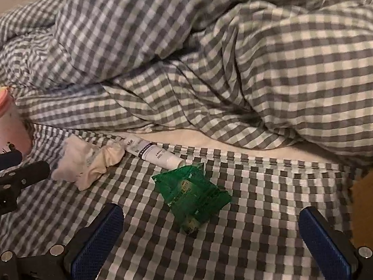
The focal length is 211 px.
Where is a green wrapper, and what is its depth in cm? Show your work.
Location: (192, 194)
Endpoints: (168, 207), (211, 181)
Apparent span = √((211 - 168)² + (207 - 181)²) = 50 px
Actual span ≈ 5.4 cm
Distance = focal length × actual span / apparent span = 211 × 5.4 / 50 = 22.8 cm
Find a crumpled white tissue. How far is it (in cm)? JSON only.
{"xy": [87, 163], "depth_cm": 22.8}
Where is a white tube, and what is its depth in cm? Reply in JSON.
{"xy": [153, 153], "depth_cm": 26.8}
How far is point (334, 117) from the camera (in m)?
0.198
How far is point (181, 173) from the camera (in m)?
0.234
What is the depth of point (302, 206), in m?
0.219
